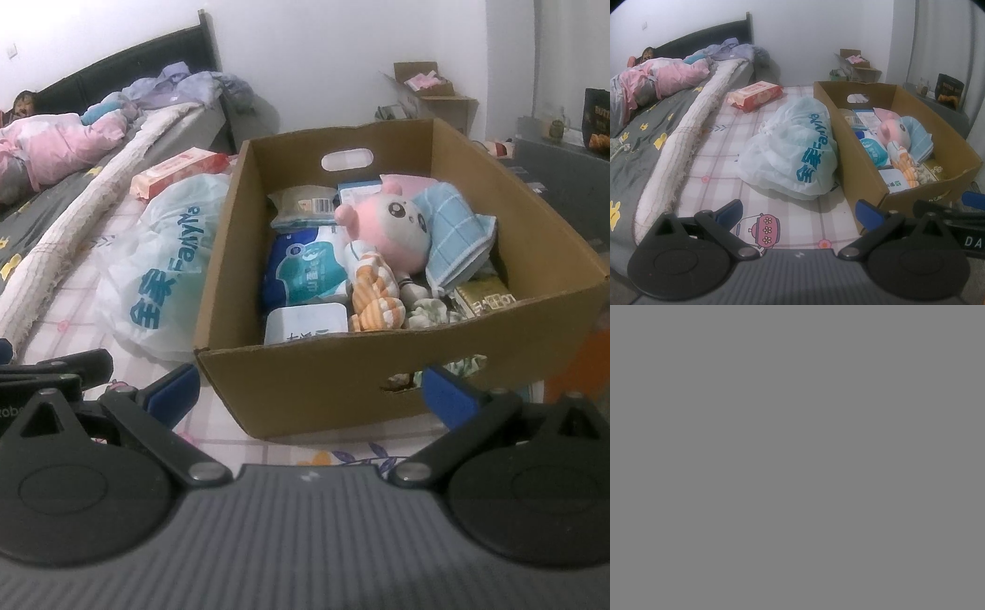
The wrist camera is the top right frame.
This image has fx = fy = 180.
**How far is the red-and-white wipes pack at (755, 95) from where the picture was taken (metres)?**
approximately 0.572 m

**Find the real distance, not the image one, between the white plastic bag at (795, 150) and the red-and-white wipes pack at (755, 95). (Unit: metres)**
approximately 0.402 m

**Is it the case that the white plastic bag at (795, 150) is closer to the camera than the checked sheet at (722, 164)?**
yes

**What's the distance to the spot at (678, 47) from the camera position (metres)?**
approximately 1.374 m

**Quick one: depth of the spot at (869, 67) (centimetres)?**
approximately 159.3 cm

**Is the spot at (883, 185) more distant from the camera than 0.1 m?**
yes

